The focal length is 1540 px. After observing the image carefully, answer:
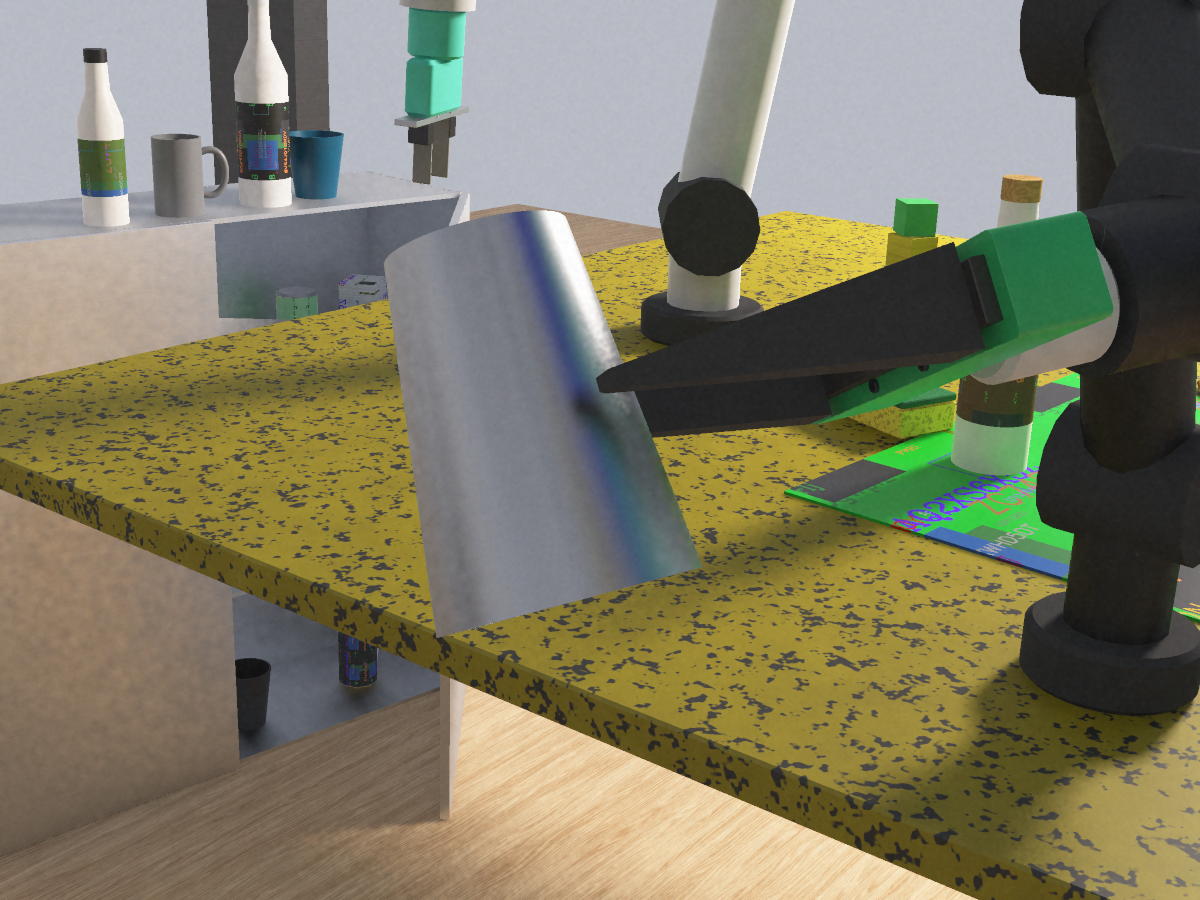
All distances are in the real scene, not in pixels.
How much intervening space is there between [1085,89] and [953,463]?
1.828 ft

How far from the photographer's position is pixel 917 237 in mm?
1625

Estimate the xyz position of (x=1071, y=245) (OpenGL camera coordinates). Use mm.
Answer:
(140, 61, -457)

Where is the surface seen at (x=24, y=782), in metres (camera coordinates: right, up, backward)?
(-0.811, -0.468, -2.175)

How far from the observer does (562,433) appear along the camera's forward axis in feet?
1.434

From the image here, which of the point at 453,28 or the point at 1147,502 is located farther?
the point at 453,28

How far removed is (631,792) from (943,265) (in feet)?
6.670

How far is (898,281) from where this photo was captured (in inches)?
17.80

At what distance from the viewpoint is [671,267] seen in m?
1.595

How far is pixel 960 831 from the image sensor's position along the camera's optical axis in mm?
738

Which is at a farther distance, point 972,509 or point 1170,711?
point 972,509

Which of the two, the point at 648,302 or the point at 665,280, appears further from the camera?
the point at 665,280

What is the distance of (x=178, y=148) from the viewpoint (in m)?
2.136

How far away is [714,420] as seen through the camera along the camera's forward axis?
0.537 m

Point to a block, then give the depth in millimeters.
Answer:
(915, 217), 1622 millimeters

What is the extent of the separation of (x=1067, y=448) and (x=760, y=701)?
21.9 centimetres

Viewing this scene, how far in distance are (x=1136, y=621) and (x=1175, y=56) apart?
0.346 meters

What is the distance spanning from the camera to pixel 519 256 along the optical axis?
449mm
